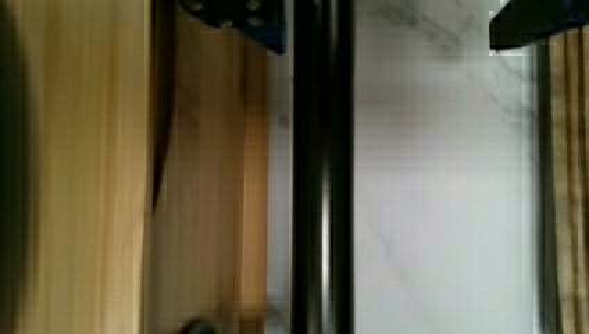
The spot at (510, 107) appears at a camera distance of 0.21m.
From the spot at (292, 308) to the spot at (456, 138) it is 0.13m.
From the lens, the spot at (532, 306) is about 0.21m away.
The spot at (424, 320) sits 0.22m from the camera.
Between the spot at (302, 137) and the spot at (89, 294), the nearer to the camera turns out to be the spot at (89, 294).
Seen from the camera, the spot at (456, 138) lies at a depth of 0.22m.
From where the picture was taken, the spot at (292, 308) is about 0.14m away.
